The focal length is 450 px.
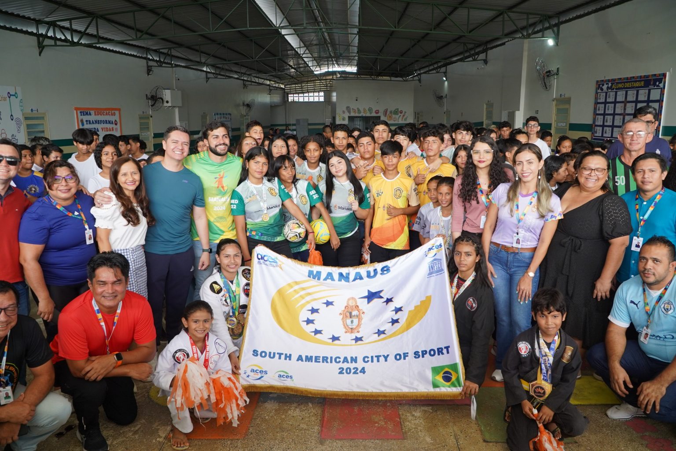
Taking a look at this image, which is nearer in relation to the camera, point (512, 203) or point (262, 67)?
point (512, 203)

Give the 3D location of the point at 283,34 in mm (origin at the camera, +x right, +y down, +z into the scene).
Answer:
(-1532, -5334, 12688)

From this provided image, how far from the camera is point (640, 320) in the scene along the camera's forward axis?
268 centimetres

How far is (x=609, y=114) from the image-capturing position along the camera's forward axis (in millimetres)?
8484

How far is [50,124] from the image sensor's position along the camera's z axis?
10.2 meters

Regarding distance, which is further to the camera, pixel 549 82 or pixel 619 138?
pixel 549 82

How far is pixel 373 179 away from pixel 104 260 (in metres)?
2.30

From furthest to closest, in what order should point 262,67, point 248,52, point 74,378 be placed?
point 262,67 → point 248,52 → point 74,378

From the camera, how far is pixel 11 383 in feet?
7.63

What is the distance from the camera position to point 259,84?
27.4 metres

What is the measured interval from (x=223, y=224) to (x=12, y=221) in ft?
4.36

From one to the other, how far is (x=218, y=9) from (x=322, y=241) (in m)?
8.96

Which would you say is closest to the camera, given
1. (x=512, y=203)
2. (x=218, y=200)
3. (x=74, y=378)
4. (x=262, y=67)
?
(x=74, y=378)

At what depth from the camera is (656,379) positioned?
247cm

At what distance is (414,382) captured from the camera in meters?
2.69

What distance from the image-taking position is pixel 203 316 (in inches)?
104

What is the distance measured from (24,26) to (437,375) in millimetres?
10773

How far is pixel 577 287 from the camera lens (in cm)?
295

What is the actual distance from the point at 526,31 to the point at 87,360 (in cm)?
1222

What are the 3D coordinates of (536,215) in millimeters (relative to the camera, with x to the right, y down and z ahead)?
(1243, -62, 2846)

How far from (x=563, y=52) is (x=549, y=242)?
29.6ft

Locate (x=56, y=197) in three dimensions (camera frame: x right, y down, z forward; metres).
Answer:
(-1.75, -0.17, 2.83)
